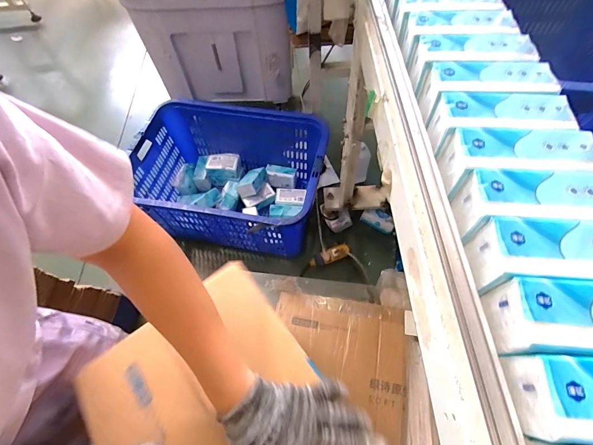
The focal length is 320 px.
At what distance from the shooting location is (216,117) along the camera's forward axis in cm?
130.5

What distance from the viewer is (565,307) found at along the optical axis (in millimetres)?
267

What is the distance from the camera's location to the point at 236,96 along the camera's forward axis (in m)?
1.583

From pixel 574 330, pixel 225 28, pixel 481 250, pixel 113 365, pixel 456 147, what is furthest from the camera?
pixel 225 28

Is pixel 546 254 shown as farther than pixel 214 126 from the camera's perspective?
No

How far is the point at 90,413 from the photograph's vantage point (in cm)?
38.8

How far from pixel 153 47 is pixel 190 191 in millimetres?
624

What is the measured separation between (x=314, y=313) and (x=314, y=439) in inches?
15.18

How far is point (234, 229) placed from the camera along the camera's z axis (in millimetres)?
1149

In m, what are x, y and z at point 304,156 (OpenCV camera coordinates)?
(0.031, -0.273, 1.336)

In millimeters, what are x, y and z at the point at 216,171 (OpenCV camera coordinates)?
(-351, -224, 1418)

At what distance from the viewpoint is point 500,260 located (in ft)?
0.952

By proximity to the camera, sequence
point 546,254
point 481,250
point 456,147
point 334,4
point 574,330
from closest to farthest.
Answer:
point 574,330 → point 546,254 → point 481,250 → point 456,147 → point 334,4

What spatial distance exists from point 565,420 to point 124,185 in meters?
0.389

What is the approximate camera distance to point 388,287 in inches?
46.54

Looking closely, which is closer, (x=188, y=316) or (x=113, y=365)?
(x=188, y=316)

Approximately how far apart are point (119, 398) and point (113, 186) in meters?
0.273

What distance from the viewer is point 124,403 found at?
1.279 ft

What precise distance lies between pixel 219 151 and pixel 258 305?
1128 mm

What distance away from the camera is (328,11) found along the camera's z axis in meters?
0.686

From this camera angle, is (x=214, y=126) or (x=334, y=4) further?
(x=214, y=126)

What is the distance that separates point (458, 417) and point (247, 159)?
4.169ft

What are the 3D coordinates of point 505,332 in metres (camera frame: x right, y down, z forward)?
(0.183, 0.096, 0.285)
